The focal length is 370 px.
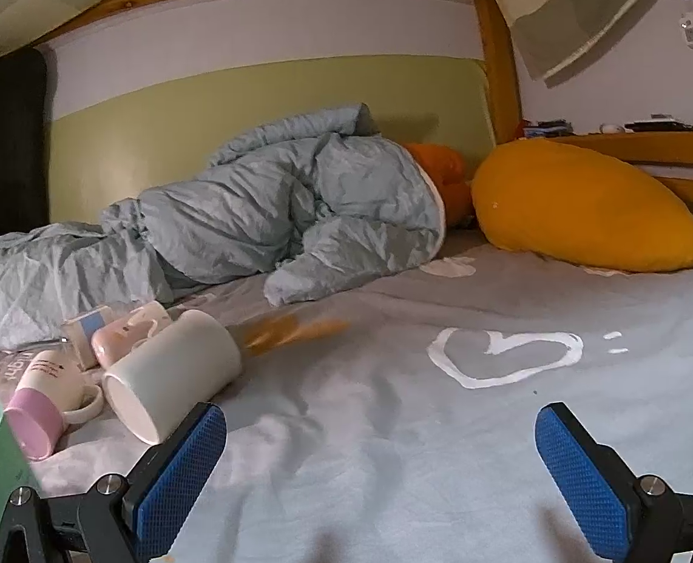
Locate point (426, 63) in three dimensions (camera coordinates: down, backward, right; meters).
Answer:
(-0.705, -1.033, 0.241)

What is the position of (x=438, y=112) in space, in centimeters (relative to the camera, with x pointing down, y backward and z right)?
(-54.3, -108.1, 28.2)

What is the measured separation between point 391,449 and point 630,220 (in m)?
0.507

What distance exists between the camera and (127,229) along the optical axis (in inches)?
26.82

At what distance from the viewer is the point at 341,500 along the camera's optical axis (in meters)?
0.182

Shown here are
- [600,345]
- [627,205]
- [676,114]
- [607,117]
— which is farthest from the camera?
[607,117]

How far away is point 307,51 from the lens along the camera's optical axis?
0.951 m

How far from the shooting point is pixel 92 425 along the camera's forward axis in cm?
28.7

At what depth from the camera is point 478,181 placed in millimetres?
776

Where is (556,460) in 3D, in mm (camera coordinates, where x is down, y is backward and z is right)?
(51, -85, 59)

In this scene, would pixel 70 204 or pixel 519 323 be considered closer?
pixel 519 323

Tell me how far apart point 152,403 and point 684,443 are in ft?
1.190

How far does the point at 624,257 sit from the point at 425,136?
78.4 cm

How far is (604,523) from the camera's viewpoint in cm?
5.5

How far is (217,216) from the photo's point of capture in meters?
0.686

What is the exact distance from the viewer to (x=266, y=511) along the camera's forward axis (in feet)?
0.596

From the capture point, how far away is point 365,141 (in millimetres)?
825

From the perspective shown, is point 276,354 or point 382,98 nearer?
point 276,354

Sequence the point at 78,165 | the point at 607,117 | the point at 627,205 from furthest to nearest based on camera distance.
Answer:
the point at 78,165 > the point at 607,117 > the point at 627,205

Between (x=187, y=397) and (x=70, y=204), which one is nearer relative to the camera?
(x=187, y=397)

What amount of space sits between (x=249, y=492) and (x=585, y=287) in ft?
1.487

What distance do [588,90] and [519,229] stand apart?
55.9 cm

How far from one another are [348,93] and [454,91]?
1.165 ft
